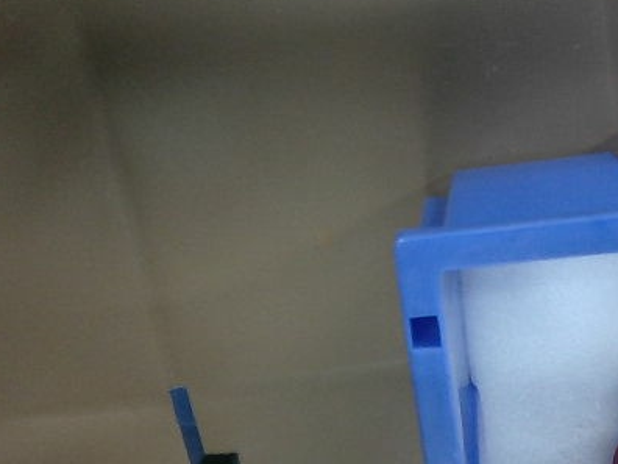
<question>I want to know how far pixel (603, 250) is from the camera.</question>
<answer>Maybe 18.7 centimeters.</answer>
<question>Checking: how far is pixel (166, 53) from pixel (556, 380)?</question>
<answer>23.0 centimeters or so.</answer>
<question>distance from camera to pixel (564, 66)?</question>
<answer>The depth is 30.4 centimeters.</answer>
